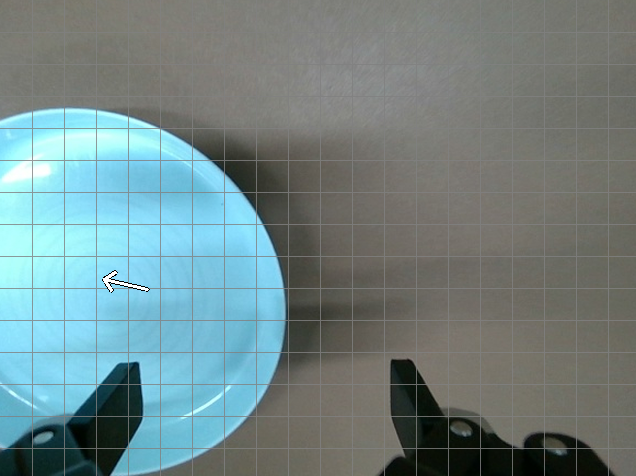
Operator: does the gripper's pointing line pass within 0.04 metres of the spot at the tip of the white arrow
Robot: Nope
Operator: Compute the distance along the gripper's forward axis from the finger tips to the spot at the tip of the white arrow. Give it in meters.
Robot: ~0.058 metres
